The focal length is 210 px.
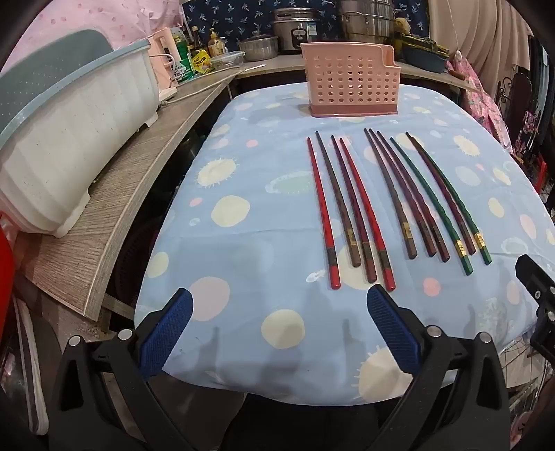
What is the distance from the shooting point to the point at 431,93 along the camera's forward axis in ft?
1.421

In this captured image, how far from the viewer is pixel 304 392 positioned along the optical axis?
126 mm

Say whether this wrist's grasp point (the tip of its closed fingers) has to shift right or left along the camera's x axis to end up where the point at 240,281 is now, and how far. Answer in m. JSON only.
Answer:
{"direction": "left", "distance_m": 0.035}

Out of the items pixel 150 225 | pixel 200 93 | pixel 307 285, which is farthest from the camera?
pixel 150 225

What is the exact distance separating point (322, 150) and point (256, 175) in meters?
0.102

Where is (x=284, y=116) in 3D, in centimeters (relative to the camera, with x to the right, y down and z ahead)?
(1.3, -21.6, 38.5)

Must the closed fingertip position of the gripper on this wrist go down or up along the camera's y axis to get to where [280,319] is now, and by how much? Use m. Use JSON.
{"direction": "down", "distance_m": 0.043}

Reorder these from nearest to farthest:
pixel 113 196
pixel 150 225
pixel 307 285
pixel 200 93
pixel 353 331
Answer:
pixel 353 331
pixel 307 285
pixel 113 196
pixel 200 93
pixel 150 225

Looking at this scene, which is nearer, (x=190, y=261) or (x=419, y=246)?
(x=419, y=246)

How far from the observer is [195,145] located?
554 millimetres

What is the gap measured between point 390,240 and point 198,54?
1128mm

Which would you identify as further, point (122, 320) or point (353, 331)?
point (122, 320)

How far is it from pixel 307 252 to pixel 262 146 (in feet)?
0.669

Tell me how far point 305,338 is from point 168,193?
22.80 inches

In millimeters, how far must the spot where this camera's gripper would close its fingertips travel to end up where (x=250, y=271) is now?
72

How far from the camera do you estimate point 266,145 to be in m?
0.325

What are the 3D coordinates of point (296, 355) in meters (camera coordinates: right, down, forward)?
(0.014, 0.102, 0.145)

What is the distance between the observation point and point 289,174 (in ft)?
0.892

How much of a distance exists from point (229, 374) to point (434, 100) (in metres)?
0.721

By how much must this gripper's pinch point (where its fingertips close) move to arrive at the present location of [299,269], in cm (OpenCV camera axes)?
(1.9, 0.6, 6.1)

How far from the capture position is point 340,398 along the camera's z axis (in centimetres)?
11.8

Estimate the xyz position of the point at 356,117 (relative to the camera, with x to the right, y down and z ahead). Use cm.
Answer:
(14.5, -20.1, 34.4)

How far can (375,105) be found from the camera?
1.103ft

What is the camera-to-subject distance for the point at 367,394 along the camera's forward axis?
0.113m

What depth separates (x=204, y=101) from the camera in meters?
0.370

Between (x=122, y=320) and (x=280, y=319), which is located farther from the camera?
(x=122, y=320)

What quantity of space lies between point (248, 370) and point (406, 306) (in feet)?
0.467
